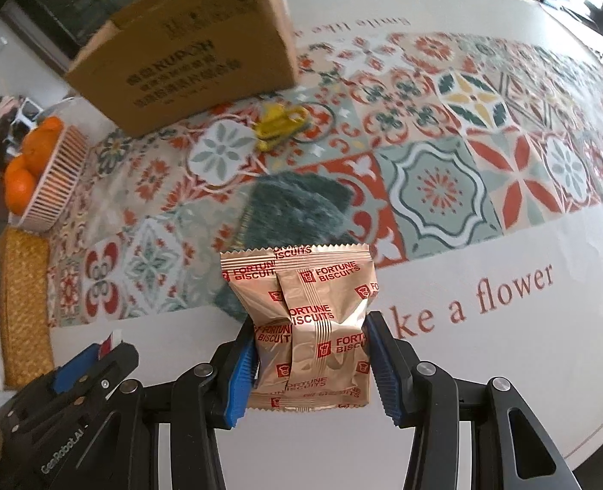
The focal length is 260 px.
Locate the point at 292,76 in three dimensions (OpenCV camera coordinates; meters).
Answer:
(-0.011, -0.176, 0.234)

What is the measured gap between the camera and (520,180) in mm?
179

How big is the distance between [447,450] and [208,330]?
0.203 meters

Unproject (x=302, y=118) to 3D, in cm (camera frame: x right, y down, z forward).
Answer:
(0.0, -10.9, 21.0)

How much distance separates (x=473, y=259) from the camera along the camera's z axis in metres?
0.175

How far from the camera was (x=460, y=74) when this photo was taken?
219 mm

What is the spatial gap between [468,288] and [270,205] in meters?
0.162

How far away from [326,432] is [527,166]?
30.3 centimetres

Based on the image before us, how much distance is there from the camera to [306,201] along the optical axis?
0.596ft

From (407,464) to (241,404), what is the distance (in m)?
0.178

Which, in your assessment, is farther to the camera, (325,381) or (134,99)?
(134,99)

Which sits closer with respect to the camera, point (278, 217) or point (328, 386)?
point (328, 386)

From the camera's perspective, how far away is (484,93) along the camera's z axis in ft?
0.682

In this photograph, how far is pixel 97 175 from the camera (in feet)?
0.983

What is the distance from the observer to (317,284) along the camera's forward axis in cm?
9.9

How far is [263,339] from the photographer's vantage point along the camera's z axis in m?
0.091

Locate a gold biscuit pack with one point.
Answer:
(310, 325)

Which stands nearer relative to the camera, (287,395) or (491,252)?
(287,395)
